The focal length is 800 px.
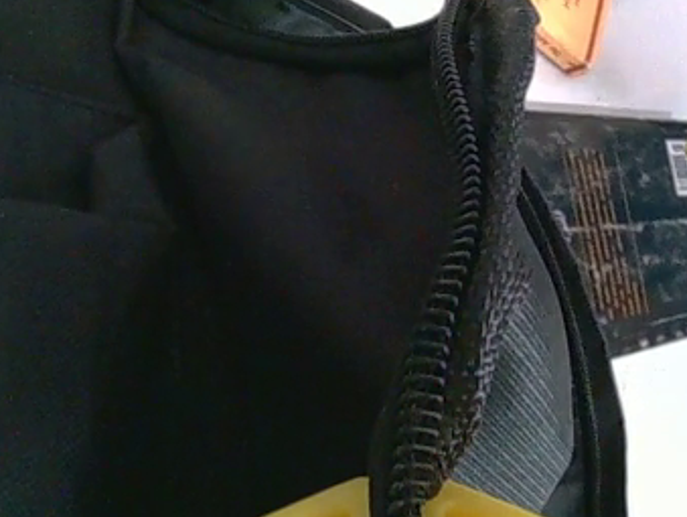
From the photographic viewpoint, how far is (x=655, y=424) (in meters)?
0.492

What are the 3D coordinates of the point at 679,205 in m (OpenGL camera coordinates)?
(0.226, 0.035, -0.522)

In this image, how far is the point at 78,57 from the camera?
0.255 metres

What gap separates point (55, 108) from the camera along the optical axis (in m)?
0.248

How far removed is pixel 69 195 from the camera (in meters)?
0.243

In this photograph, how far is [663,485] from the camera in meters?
0.489

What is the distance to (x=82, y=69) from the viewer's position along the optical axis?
255 mm

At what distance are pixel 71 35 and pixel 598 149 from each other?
32.7cm

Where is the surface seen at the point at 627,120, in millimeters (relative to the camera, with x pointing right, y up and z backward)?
(184, 89, -503)

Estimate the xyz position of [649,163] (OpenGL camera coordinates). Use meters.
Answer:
(0.200, 0.062, -0.508)

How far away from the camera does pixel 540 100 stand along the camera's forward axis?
0.468m

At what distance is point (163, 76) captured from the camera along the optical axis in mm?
247

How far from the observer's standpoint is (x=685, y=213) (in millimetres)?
523
